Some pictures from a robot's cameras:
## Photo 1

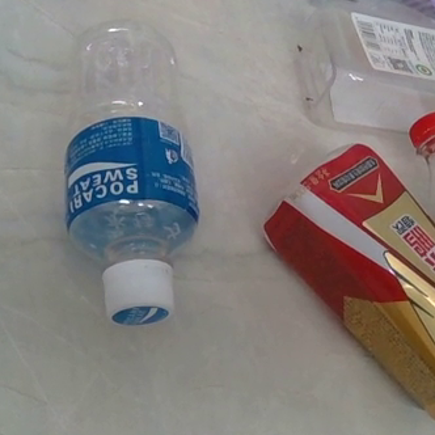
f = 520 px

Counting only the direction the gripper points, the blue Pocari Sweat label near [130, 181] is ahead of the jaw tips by fourteen centimetres.
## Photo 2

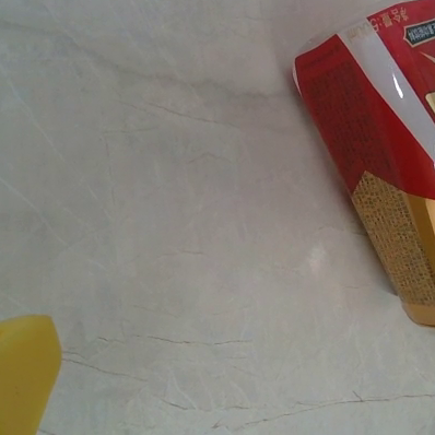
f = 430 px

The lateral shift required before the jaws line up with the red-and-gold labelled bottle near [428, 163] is six centimetres right.
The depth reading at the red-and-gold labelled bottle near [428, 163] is sixteen centimetres.
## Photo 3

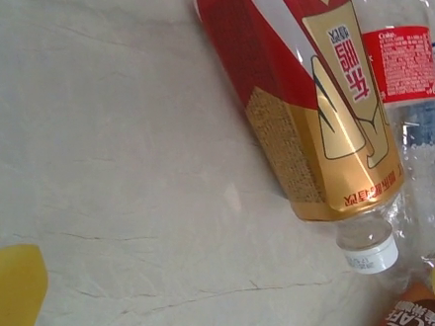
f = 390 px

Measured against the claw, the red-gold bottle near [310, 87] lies right.
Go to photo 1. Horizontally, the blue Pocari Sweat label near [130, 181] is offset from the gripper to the left.
